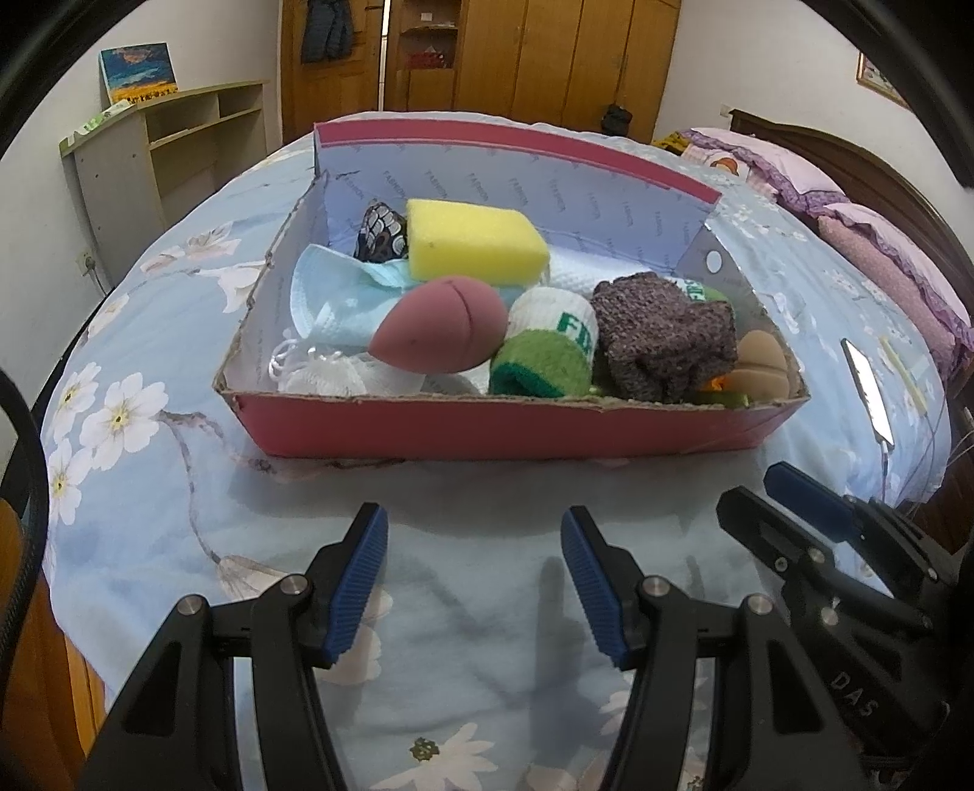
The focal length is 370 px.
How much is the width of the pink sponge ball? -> 1.9 inches.
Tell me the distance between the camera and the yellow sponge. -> 6.3 inches.
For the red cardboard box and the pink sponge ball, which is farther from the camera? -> The red cardboard box.
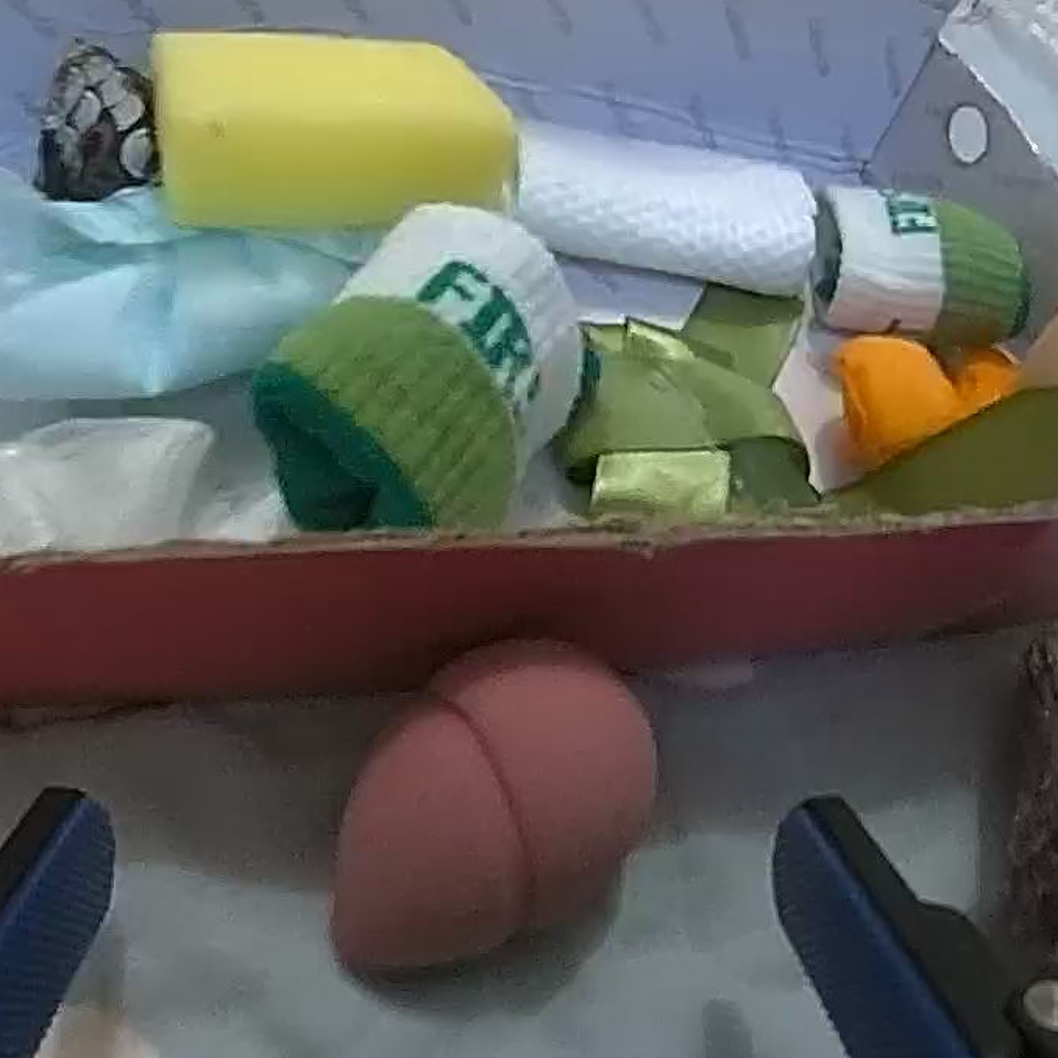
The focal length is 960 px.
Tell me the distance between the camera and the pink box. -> 8.8 inches.
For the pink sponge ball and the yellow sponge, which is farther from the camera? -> The yellow sponge.
